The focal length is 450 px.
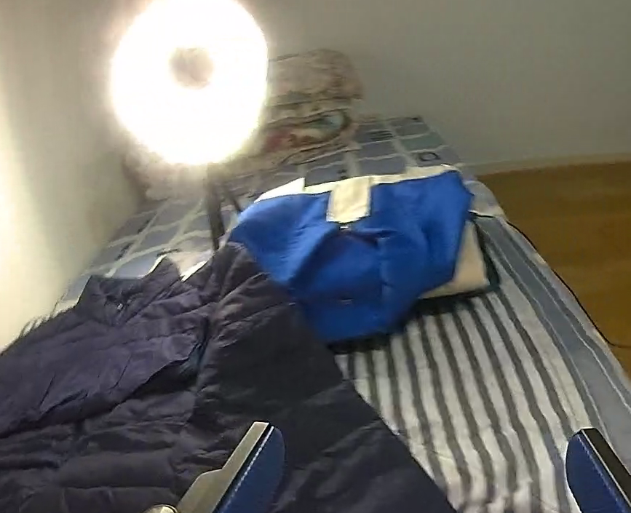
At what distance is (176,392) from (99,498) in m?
0.166

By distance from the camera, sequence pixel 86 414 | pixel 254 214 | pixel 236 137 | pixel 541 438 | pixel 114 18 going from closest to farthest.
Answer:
pixel 541 438 < pixel 86 414 < pixel 254 214 < pixel 236 137 < pixel 114 18

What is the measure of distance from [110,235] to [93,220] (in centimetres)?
7.1

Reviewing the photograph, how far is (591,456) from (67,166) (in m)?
1.297

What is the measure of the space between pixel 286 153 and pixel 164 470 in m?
1.125

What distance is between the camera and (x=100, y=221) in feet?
4.028

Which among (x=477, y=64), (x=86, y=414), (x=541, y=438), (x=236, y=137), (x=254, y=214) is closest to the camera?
(x=541, y=438)

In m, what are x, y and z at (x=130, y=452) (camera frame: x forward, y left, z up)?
(0.416, 0.207, -0.195)

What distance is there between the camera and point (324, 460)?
1.228 ft

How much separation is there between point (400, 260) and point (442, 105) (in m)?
1.457

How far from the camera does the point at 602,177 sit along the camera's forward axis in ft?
5.333

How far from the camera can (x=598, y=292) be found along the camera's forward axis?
3.294ft

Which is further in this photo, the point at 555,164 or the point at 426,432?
the point at 555,164

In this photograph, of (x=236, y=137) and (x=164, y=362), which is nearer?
(x=164, y=362)

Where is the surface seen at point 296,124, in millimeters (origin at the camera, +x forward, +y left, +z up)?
(1344, 70, 405)

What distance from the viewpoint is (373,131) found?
5.086 ft

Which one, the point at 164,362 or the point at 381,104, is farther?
the point at 381,104

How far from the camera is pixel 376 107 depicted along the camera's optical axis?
69.10 inches

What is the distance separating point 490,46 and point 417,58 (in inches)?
12.13

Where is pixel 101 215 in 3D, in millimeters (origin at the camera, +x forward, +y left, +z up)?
(1233, 647, 132)

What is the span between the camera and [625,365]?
0.756 metres

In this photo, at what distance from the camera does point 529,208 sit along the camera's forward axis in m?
1.489

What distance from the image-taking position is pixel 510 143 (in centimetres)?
178.3
